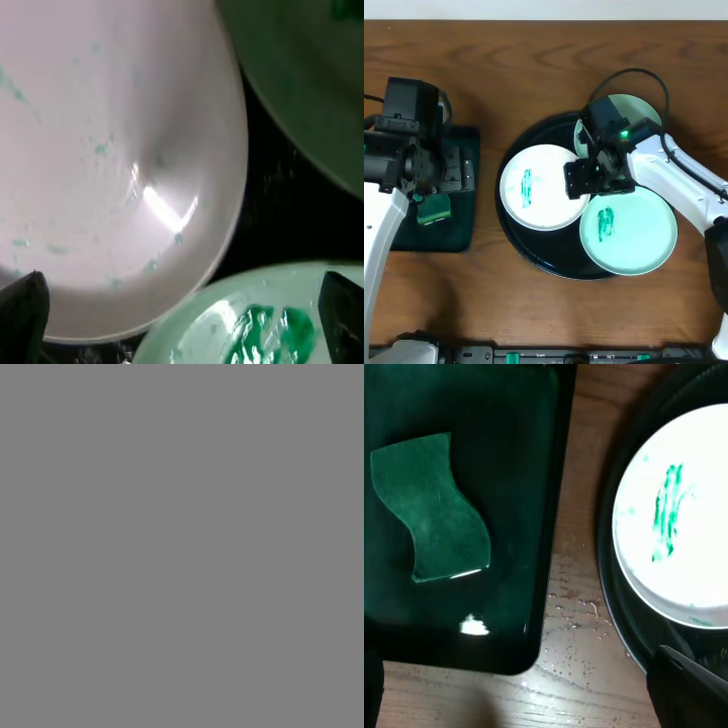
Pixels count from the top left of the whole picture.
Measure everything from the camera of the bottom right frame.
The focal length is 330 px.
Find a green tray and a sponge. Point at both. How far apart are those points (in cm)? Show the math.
Green tray: at (538, 516), depth ≈ 29.6 cm
Sponge: at (433, 506), depth ≈ 26.9 cm
Gap across the image ≈ 8.8 cm
Depth gap = 29.6 - 26.9 = 2.7 cm
Total distance = √(gap across the image² + depth gap²) = √(8.8² + 2.7²) = 9.2 cm
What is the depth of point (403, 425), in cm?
28.6
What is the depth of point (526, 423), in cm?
28.6
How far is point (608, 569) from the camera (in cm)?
28.8
